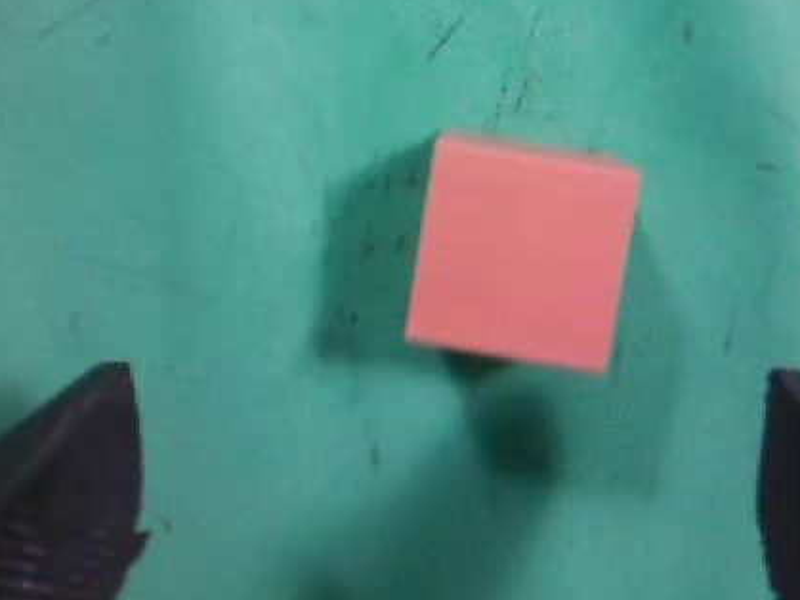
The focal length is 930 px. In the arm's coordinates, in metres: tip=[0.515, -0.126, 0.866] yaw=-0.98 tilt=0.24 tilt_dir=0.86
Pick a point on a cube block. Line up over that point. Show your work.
Cube block: pixel (526, 247)
Spot straight below the gripper: (451, 314)
Error right in the image ≈ 0.011 m
Error up in the image ≈ 0.011 m
Image right, in the arm's axes = (cos(yaw), sin(yaw)) = (cos(-0.98), sin(-0.98)) = (0.557, -0.830)
Image up, in the arm's axes = (-sin(yaw), cos(yaw)) = (0.830, 0.557)
Move = error right · image right + error up · image up = 0.011 · (0.557, -0.830) + 0.011 · (0.830, 0.557) = (0.015, -0.003) m
New position = tip + move = (0.515, -0.126) + (0.015, -0.003) = (0.530, -0.129) m
Distance to move = √(0.015² + (-0.003)²) = 0.015 m
Lined up before moving (within 0.02 m)? 0.015 < 0.02, so yes
